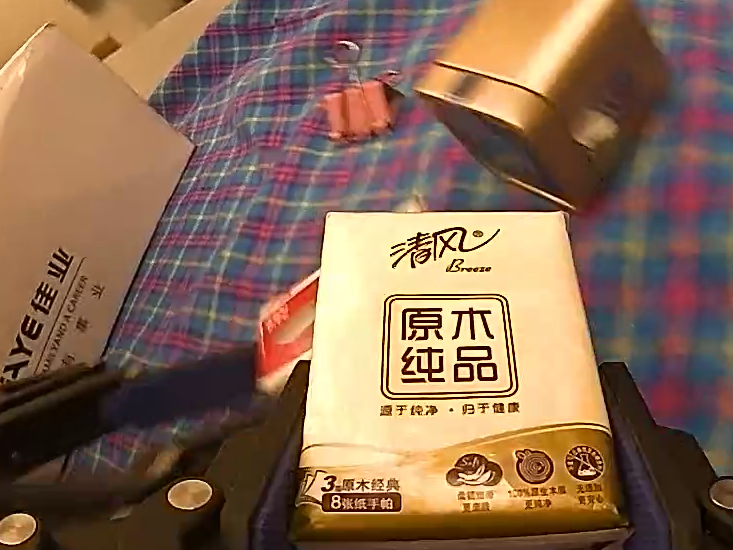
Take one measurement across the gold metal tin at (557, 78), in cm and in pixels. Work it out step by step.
Actual span ≈ 5.9 cm
Endpoints: (474, 13), (637, 141)
Span in the image = √((637 - 474)² + (141 - 13)²) = 207 px
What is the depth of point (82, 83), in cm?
28.0
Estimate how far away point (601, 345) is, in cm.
14.8
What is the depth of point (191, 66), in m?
0.386
